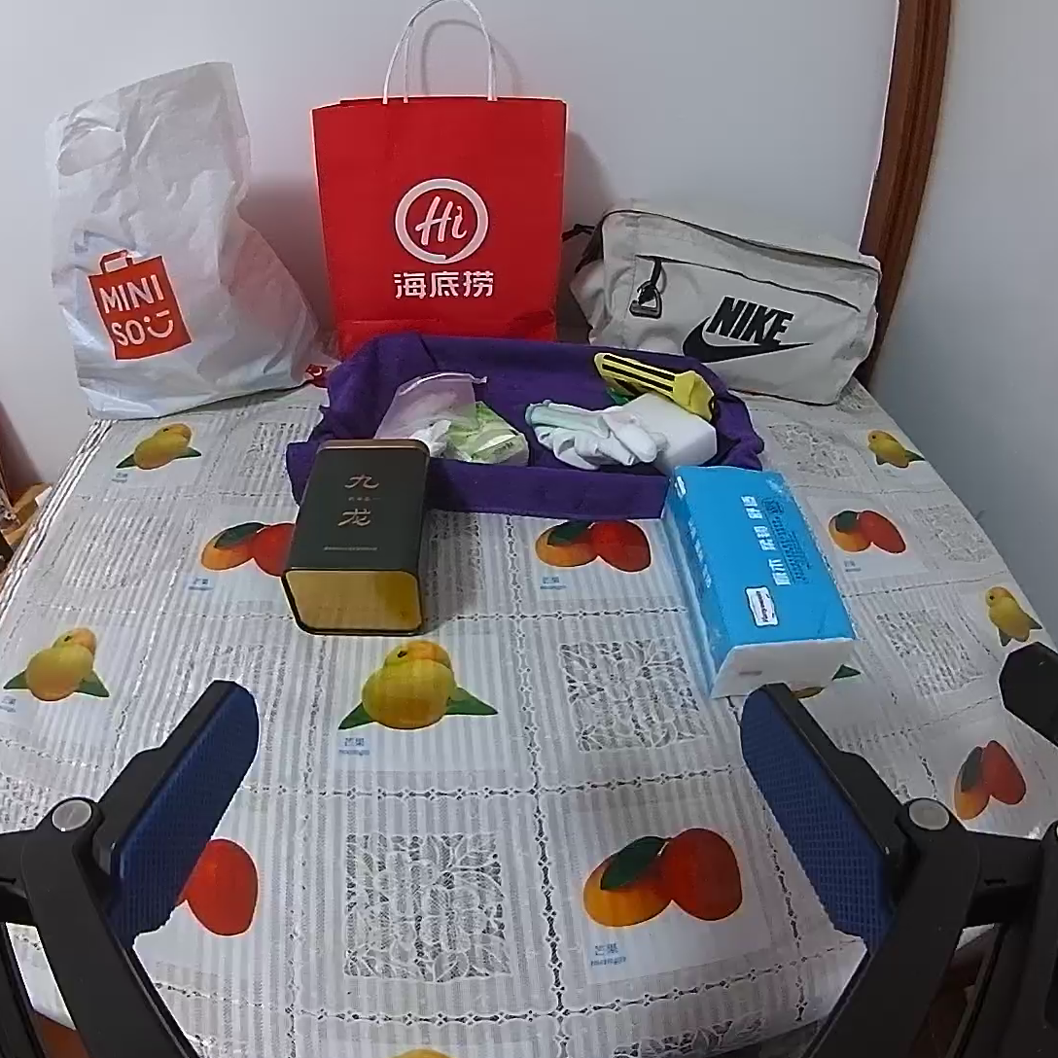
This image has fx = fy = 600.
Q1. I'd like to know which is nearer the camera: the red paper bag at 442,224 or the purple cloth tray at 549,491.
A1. The purple cloth tray is the nearer one.

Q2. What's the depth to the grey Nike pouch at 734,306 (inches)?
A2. 21.6 in or so.

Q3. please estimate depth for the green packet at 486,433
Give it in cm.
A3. About 46.5 cm from the camera.

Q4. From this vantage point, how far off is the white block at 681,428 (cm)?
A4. About 46.2 cm.

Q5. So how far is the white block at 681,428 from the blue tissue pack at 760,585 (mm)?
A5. Estimated: 179 mm.

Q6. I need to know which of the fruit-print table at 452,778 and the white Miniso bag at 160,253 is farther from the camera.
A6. That's the white Miniso bag.

